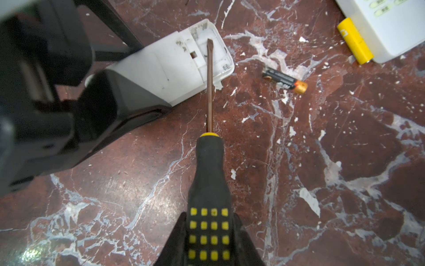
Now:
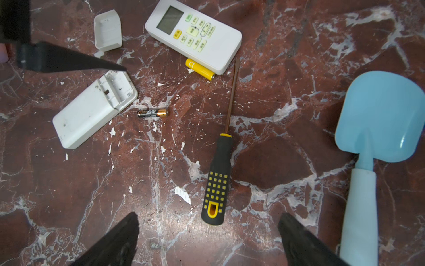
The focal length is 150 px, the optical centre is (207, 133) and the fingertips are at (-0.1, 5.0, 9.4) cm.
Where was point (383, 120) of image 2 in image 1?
out of view
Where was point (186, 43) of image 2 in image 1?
out of view
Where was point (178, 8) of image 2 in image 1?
out of view
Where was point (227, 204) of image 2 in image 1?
[370, 228]
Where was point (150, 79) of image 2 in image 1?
[289, 28]
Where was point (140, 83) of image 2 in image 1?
[273, 28]
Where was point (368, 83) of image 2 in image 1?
out of view
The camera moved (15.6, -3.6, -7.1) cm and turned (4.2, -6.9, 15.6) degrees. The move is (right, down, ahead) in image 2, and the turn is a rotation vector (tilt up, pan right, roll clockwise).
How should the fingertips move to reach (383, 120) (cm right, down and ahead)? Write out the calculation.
Same point in image 1: out of view, so can't triangulate
Depth by eye ≈ 15.2 cm
Right of the camera = (x − centre x) × depth / focal length = (383 − 207) × 15.2 / 150 = 17.8 cm
Down from the camera = (y − centre y) × depth / focal length = (120 − 133) × 15.2 / 150 = -1.3 cm
From the fingertips = (right, down, depth) − fingertips = (17.8, -1.3, 15.2) − (-0.1, 5.0, 9.4) = (17.9, -6.3, 5.8) cm
Between the fingers? no
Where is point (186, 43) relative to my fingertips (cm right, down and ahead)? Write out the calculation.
Same point in image 1: out of view, so can't triangulate
Depth by eye ≈ 19.9 cm
Right of the camera ≈ -2.8 cm
Down from the camera ≈ -11.2 cm
From the fingertips = (right, down, depth) − fingertips = (-2.8, -11.2, 19.9) − (-0.1, 5.0, 9.4) = (-2.7, -16.2, 10.5) cm
Between the fingers? no
